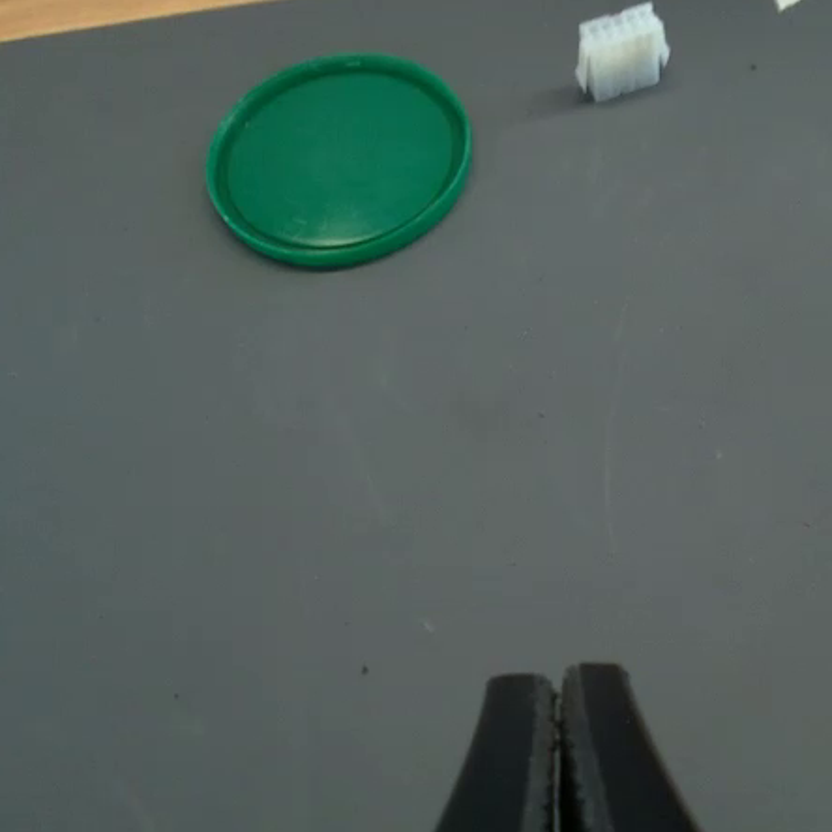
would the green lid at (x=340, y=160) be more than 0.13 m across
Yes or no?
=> No.
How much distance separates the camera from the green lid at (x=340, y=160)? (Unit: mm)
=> 379
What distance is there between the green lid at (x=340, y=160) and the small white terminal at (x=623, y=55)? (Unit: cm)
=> 9.8
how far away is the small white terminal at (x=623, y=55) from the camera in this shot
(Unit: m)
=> 0.371
